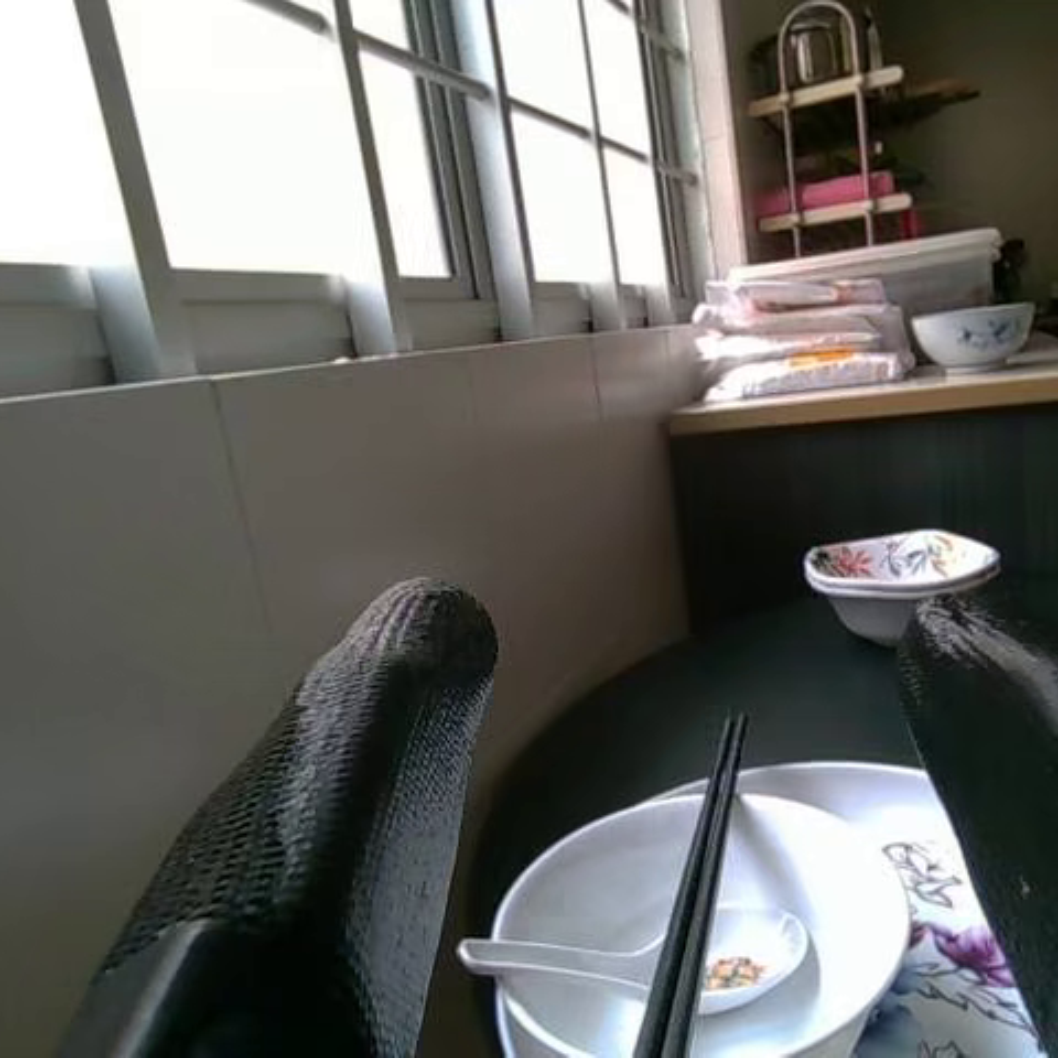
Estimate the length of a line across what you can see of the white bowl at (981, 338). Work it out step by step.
Physical size ~ 9.7 cm
Endpoints: (922, 346), (1027, 333)
Apparent size = sqrt((1027 - 922)**2 + (346 - 333)**2) = 106 px
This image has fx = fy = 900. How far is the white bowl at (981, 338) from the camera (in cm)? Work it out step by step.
Distance = focal length * physical size / apparent size = 900 * 9.7 / 106 = 82.4 cm
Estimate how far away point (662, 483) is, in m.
0.861
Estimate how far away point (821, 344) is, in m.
0.908
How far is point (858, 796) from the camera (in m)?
0.382
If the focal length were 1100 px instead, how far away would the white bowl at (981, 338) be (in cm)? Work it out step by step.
Distance = focal length * physical size / apparent size = 1100 * 9.7 / 106 = 100.7 cm
